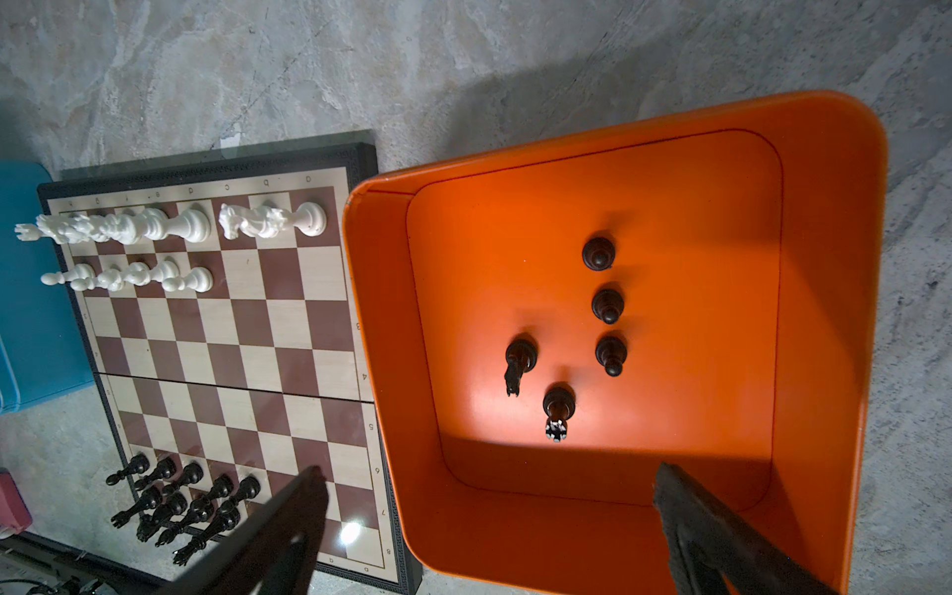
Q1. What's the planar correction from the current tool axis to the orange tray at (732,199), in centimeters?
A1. 11.0 cm to the right / 5.5 cm up.

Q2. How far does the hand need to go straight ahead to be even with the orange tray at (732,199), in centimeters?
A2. 8.9 cm.

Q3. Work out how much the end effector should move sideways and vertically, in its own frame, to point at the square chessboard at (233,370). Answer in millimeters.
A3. 182 mm to the left / 67 mm down.

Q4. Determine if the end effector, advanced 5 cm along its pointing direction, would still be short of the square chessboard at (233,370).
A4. Yes.

